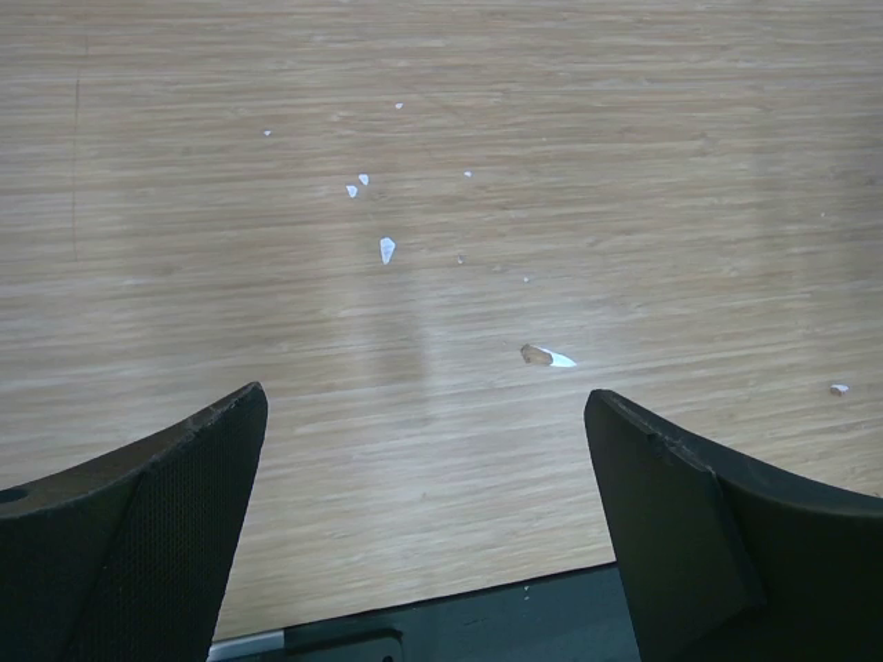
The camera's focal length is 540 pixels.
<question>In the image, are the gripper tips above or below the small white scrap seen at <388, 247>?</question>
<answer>below</answer>
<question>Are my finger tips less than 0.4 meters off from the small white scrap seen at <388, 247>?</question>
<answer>yes</answer>
